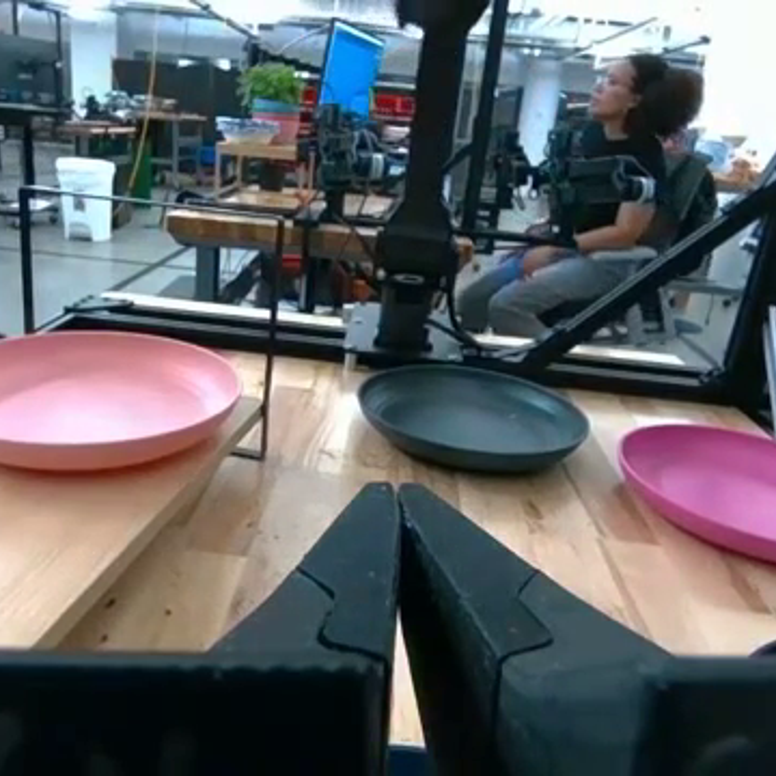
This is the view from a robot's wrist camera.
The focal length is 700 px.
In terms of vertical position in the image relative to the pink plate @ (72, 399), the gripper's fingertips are further down.
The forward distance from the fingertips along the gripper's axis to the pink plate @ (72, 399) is 36.6 centimeters.
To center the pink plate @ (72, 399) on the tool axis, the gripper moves 20.0 centimeters to the left and 11.7 centimeters down.
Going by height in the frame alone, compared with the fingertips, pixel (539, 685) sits lower.
